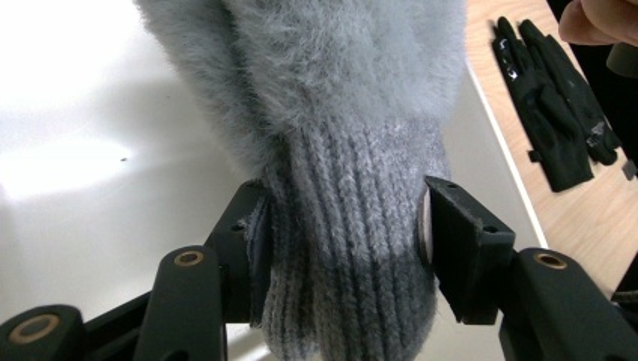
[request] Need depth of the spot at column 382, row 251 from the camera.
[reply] 7.6 cm
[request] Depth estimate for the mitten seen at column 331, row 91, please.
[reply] 7.6 cm
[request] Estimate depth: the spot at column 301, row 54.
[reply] 7.5 cm
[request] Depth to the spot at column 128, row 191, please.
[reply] 15.5 cm
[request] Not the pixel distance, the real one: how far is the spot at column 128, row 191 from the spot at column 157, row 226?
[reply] 2.1 cm
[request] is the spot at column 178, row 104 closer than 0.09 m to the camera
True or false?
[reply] False
